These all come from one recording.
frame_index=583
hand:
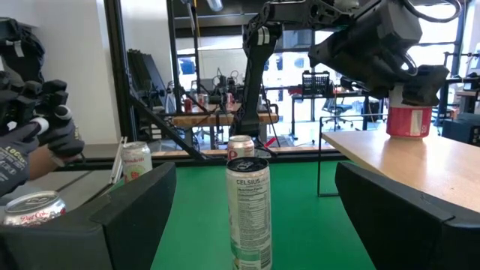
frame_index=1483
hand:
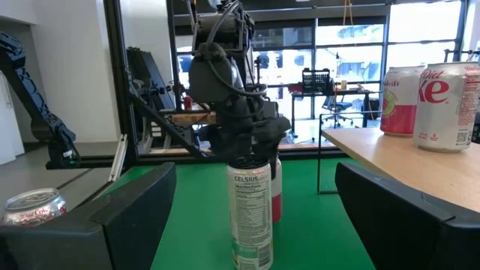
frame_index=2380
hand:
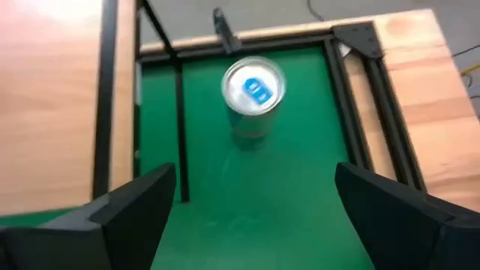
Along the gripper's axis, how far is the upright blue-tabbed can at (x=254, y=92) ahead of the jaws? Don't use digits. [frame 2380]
eleven centimetres
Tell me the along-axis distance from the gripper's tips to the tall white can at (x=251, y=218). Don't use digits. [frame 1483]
thirteen centimetres
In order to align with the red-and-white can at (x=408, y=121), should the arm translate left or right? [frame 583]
right
